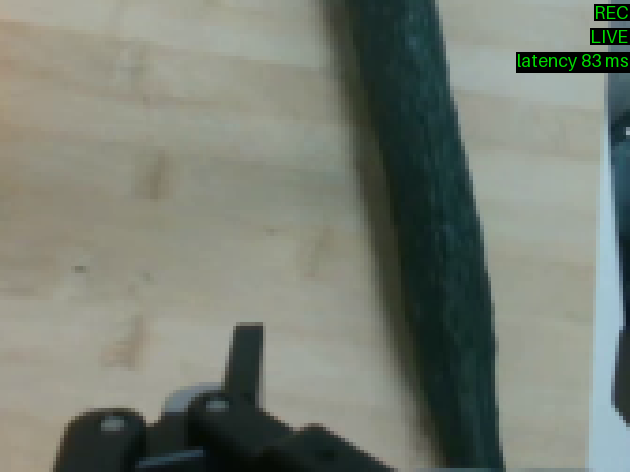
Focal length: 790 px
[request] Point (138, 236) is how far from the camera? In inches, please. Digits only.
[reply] 13.0
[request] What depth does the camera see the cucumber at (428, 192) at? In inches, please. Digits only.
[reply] 12.1
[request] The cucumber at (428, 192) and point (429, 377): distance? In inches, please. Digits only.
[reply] 2.9
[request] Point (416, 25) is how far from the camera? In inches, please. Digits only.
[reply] 12.6
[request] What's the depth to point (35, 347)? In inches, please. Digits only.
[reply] 12.6
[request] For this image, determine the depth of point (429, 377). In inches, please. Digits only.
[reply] 12.3
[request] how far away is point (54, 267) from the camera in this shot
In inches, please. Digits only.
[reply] 12.8
